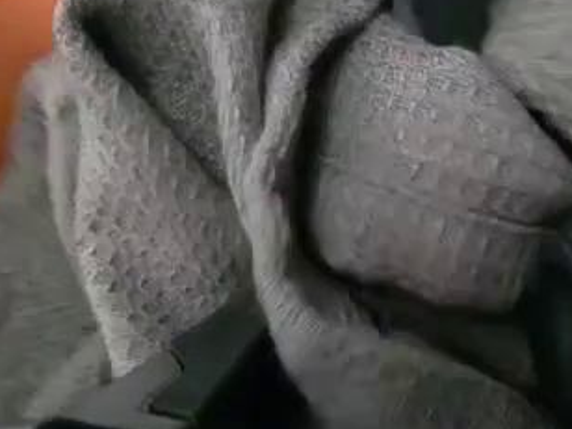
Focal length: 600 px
Looking at this photo, what's the depth of the surface at column 294, row 210? Tell me briefly. -> 9 cm from the camera.
What's the distance to the surface at column 520, row 296 from the camera position? Tell me briefly. -> Maybe 9 cm.
Estimate how far from the lens the surface at column 253, row 121 is. Tell me briefly. -> Approximately 9 cm.
What's the distance to the surface at column 288, row 314 from the camera position? Answer in a sentence. -> It's roughly 9 cm from the lens.
